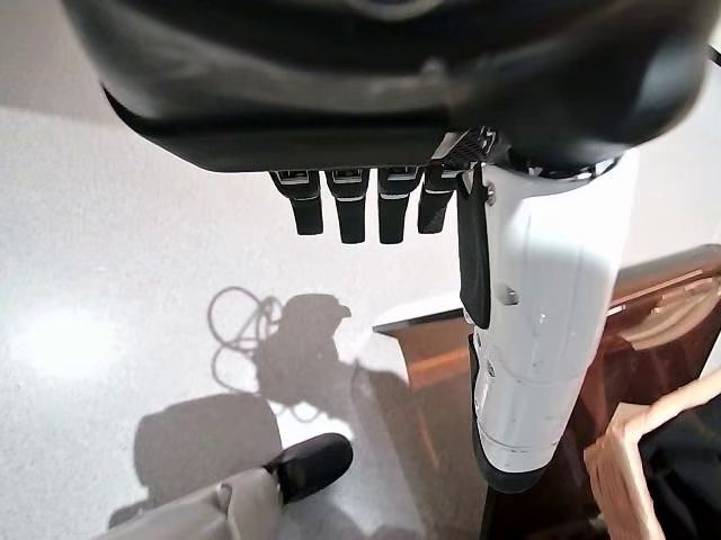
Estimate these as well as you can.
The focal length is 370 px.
Taking depth into account, point (281, 332) and point (149, 483) are 25.2 cm apart.
Of point (217, 242) and point (109, 406), the lower depth value goes to point (109, 406).
The distance separating point (646, 426) and point (69, 468) is roughly 61.9 cm.
